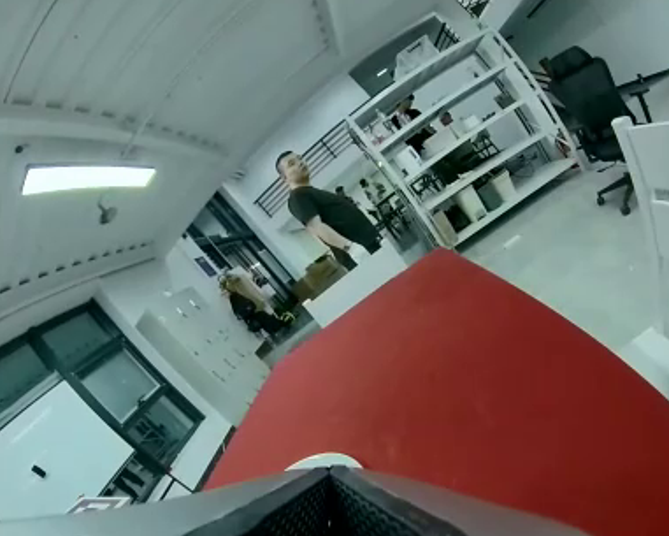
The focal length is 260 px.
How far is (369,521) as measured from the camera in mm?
60

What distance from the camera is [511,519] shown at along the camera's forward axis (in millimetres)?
46

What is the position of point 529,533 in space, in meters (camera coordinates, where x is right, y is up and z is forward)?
(0.055, -0.066, 0.038)

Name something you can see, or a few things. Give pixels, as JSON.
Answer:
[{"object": "plate", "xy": [327, 459]}]

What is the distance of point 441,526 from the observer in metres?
0.047

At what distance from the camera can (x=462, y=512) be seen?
53 mm

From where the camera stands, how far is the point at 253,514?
5.2 cm

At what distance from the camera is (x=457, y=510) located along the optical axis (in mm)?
55

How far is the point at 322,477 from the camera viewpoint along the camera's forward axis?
0.077m

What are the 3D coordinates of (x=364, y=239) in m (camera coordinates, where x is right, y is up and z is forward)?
(0.184, 0.177, 1.687)

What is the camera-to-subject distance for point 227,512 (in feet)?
0.172
